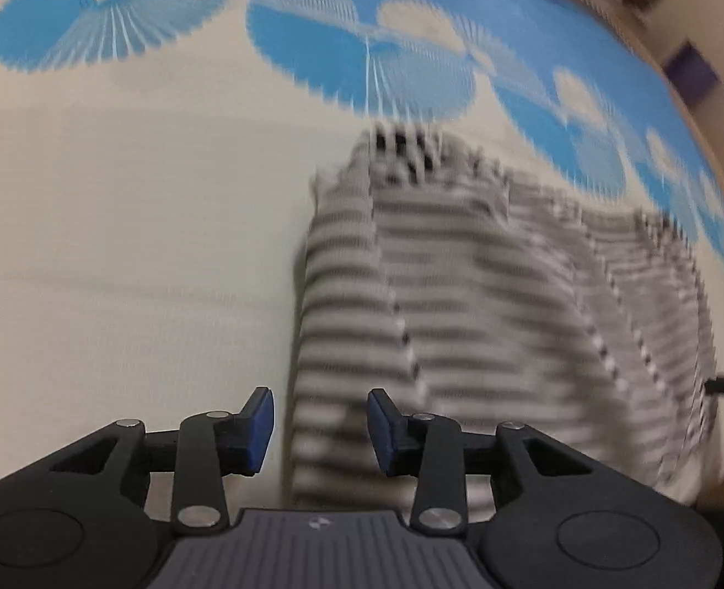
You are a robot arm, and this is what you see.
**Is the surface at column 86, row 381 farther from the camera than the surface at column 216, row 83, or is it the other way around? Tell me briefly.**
The surface at column 216, row 83 is further.

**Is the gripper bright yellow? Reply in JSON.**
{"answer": "no"}

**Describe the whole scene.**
A rumpled cloth with grey and dark stripes lies on a pale surface that has a blue and white fan-like pattern along its far side. The two dark fingers of a gripper reach in from the bottom of the view. The picture is somewhat blurry.

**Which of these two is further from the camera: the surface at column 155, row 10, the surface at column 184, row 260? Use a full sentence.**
The surface at column 155, row 10 is the more distant one.

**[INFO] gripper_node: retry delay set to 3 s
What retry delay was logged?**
The logged retry delay is 3 s.

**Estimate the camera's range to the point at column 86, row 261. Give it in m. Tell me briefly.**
0.188 meters, roughly.

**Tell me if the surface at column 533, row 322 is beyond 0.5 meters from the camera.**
No.

